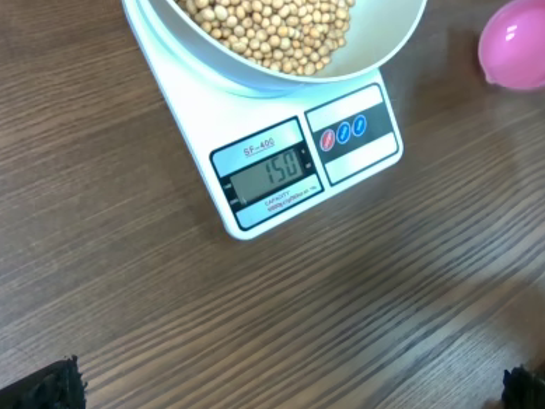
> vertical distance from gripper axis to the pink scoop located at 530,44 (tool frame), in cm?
About 4.5 centimetres up.
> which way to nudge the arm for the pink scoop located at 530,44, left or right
Right, no doubt.
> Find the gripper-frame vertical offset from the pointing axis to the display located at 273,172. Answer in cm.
Move the gripper 2.8 centimetres down.
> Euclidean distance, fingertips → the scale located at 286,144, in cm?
Close to 22.7 centimetres.
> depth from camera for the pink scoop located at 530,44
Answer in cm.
It's about 36.8 centimetres away.
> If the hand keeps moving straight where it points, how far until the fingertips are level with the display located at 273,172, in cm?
About 21.5 centimetres, forward only.
